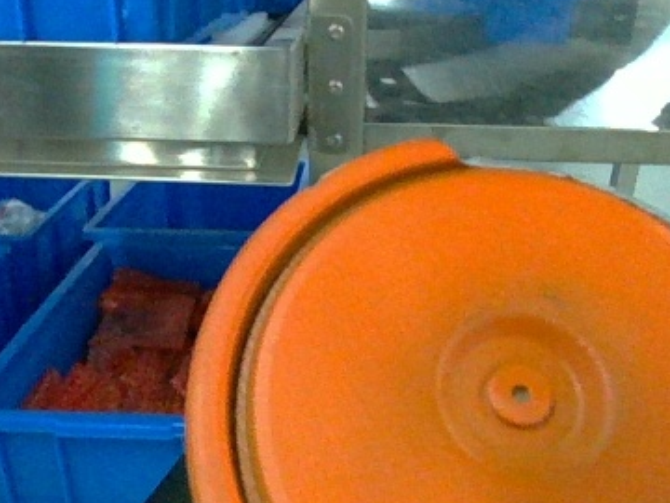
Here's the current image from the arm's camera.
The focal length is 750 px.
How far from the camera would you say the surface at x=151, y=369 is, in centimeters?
About 98.8cm.
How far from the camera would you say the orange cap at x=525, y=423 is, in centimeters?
About 7.1cm.
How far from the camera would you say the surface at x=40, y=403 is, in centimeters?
About 89.7cm.
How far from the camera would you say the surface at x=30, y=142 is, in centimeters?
About 54.2cm.
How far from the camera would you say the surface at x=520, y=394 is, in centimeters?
About 7.0cm.
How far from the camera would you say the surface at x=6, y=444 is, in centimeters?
About 78.9cm.
